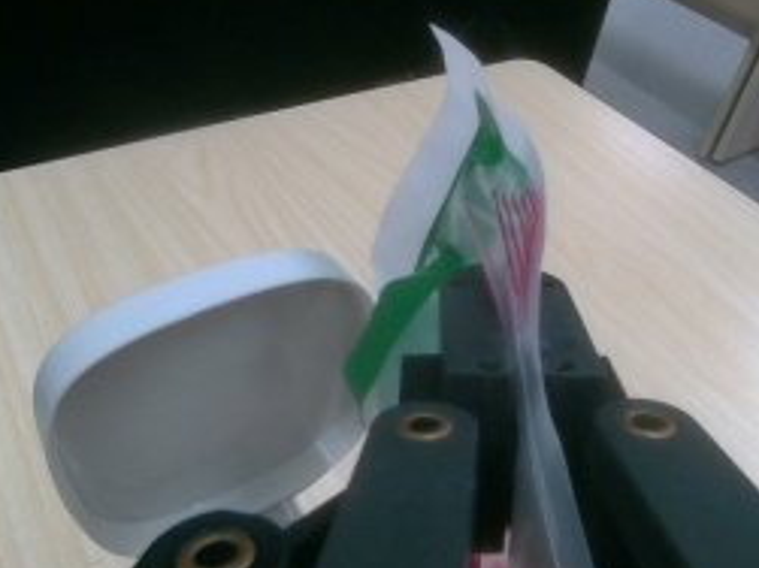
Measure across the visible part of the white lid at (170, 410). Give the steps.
Physical size ≈ 6.5 cm
Opposite edges: (45, 454), (345, 351)
Size in the image = √((345 - 45)² + (454 - 351)²) = 317 px
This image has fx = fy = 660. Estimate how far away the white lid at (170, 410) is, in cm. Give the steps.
Distance = focal length · physical size / size in the image = 660 · 6.5 / 317 = 13.5 cm
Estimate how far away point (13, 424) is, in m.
0.294
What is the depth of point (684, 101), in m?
2.018
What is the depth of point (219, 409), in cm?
14.8
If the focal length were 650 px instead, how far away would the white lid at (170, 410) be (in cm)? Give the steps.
Distance = focal length · physical size / size in the image = 650 · 6.5 / 317 = 13.3 cm
